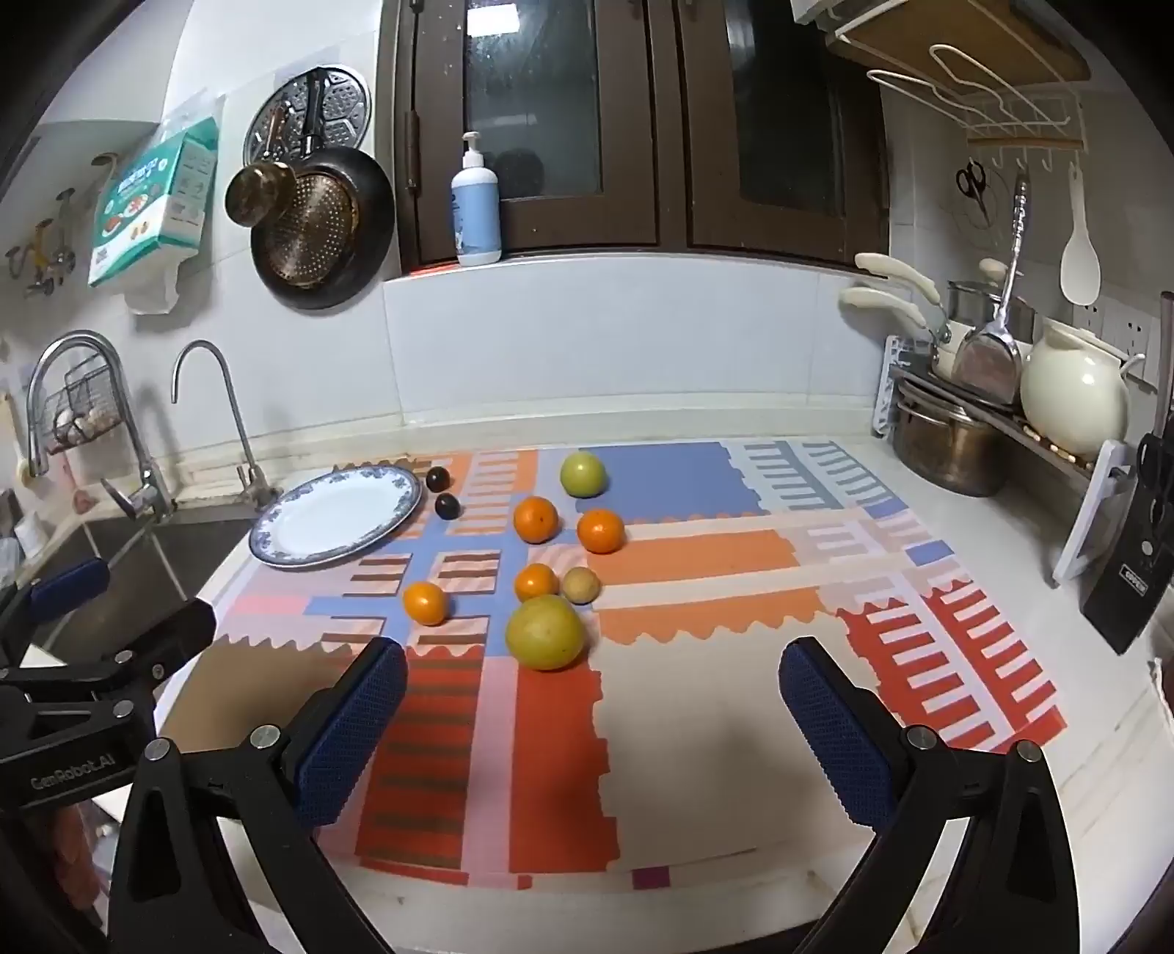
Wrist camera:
Is the pixel column number of the pot at pixel column 946, row 448 higher than that of the image's centre column?
A: yes B: no

A: yes

Calling sorted(objects, key=lambda o: o.y) on pixel coordinates with y pointing down, which is first, the large green fruit at pixel column 545, row 630 or the smaller green fruit at pixel column 582, row 475?
A: the smaller green fruit B: the large green fruit

A: the smaller green fruit

Which way must the camera pan, left or right, for the pot at pixel column 946, row 448 to leave the frame without ever passing the middle?
A: left B: right

A: left

If the items were numbered upward starting from the bottom of the picture, which of the small yellowish fruit at pixel column 580, row 585 or the pump bottle at pixel column 475, row 205 gets the smaller number?
A: the small yellowish fruit B: the pump bottle

A: the small yellowish fruit

Which way, left or right, should you tell someone standing behind the camera and facing the same way to turn so the blue-rimmed plate at pixel column 271, row 539 is straight ahead?
A: left B: right

A: left

